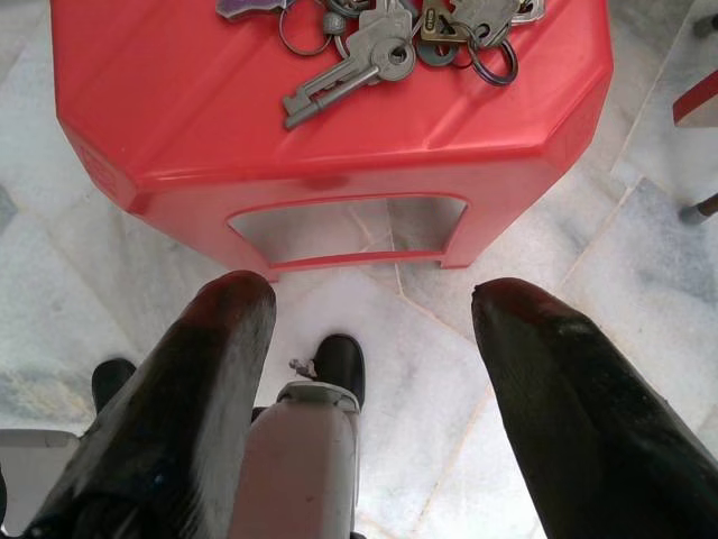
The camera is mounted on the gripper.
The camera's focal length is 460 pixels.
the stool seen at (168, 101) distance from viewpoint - 0.208 m
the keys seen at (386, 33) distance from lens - 0.192 m
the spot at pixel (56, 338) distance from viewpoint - 0.653 m
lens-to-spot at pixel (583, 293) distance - 0.637 m
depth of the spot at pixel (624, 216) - 0.638 m
